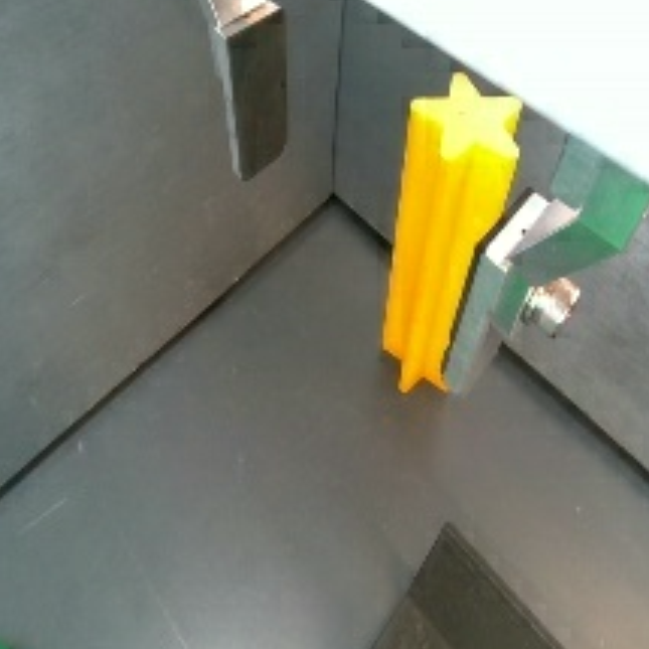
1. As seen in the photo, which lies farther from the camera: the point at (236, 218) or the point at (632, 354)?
point at (236, 218)
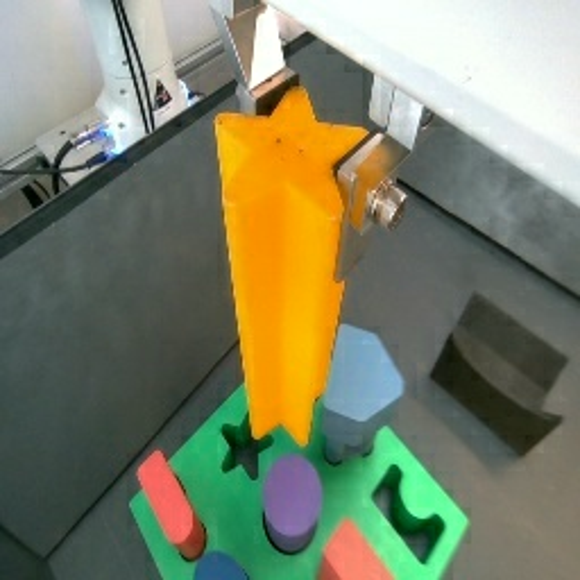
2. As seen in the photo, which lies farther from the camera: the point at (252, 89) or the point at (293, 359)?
point at (293, 359)
